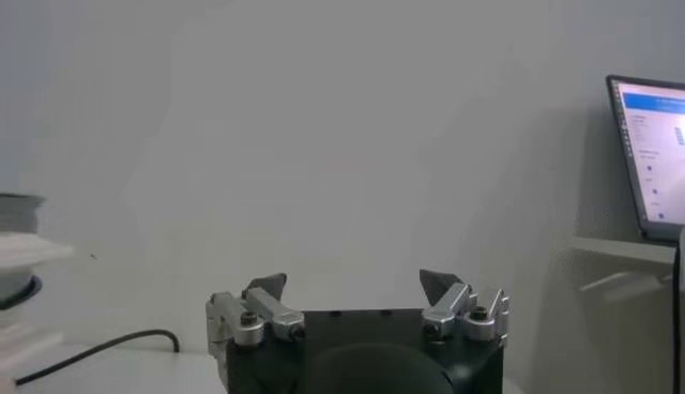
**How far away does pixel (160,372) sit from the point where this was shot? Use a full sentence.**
From the lens, pixel (160,372) is about 45.2 cm away.

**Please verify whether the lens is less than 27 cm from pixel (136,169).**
No.

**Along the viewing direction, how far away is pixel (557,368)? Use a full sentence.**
Pixel (557,368) has a depth from the camera of 57.1 cm.

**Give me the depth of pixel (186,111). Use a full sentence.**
The distance from the camera to pixel (186,111) is 52.8 cm.

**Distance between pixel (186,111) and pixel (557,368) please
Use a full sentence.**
The real-world distance between pixel (186,111) and pixel (557,368) is approximately 71.4 cm.

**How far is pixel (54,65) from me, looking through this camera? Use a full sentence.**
The distance between the camera and pixel (54,65) comes out to 51.9 cm.

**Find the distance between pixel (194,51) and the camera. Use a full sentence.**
Looking through the camera, pixel (194,51) is about 52.9 cm away.

